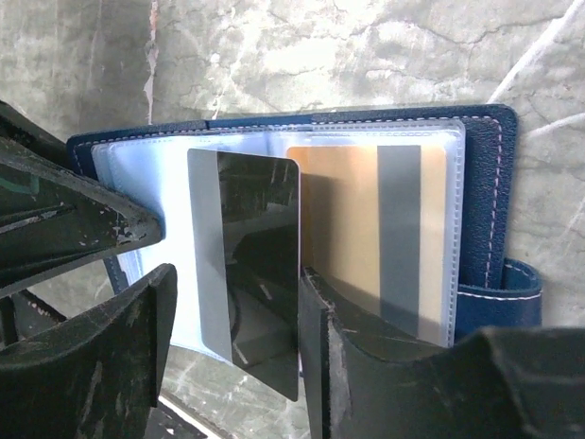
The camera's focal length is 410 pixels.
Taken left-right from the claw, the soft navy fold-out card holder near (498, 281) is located 7.6 cm to the right.
